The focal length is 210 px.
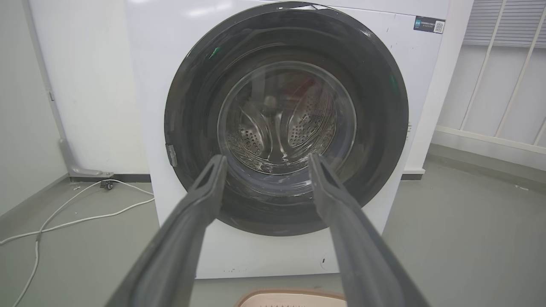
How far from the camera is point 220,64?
1.228 ft

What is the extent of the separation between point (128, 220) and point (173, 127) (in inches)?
28.05

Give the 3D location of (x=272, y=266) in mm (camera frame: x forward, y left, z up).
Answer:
(615, -3, -349)

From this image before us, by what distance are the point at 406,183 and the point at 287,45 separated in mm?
1213

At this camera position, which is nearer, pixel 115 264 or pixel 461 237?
pixel 115 264

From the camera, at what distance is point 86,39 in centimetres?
84.5

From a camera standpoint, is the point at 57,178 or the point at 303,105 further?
the point at 57,178

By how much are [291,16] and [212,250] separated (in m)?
0.58

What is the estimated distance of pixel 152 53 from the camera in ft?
1.23

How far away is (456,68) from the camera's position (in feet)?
4.89

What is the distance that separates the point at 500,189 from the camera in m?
1.19

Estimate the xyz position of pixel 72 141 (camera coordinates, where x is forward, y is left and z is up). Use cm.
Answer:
(101.4, 99.1, 3.4)

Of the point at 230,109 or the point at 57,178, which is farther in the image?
the point at 57,178

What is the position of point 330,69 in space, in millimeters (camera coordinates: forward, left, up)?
(401, -113, 151)

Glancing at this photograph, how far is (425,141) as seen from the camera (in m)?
1.19

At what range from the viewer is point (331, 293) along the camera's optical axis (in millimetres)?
471

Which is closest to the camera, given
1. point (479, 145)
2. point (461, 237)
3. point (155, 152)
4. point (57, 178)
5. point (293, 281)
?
point (155, 152)

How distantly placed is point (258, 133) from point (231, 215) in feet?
0.66

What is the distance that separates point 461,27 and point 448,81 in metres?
0.26

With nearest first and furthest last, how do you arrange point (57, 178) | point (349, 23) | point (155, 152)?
point (349, 23) < point (155, 152) < point (57, 178)

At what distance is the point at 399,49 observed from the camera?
40.8 centimetres

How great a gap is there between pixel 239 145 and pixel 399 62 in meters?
0.38

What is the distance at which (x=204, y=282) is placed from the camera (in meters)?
0.62
